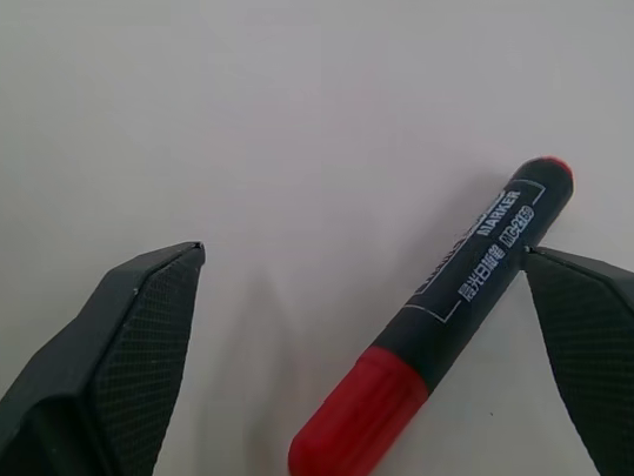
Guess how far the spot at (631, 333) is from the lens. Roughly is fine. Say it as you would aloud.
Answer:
sixty-seven millimetres
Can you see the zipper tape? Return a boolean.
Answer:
false
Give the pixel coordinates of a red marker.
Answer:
(439, 321)
